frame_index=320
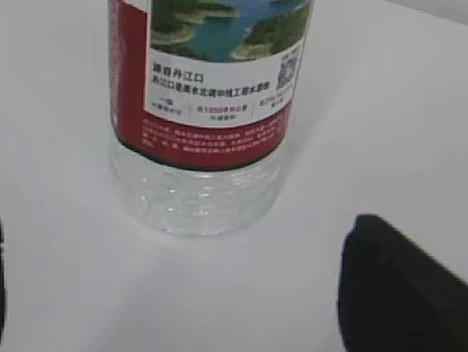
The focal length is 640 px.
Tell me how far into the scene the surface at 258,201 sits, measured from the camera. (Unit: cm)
23.5 centimetres.
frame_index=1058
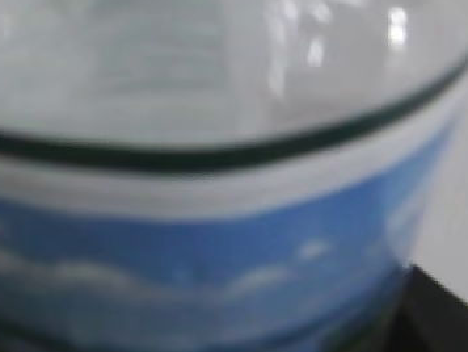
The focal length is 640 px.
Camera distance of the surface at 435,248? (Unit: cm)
37.0 centimetres.
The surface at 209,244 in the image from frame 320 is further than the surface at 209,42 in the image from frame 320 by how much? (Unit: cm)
5.9 centimetres.
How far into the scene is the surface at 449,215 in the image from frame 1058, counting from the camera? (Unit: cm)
36.8 centimetres.
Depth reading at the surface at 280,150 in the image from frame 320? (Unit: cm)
22.9 centimetres.
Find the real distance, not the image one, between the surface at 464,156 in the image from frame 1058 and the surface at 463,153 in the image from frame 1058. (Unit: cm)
0.2 centimetres.
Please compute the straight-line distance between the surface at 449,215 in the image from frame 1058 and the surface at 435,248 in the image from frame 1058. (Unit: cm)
1.9 centimetres.
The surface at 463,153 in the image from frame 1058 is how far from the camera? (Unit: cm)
36.4 centimetres.
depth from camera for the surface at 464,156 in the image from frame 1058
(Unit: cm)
36.4 centimetres.
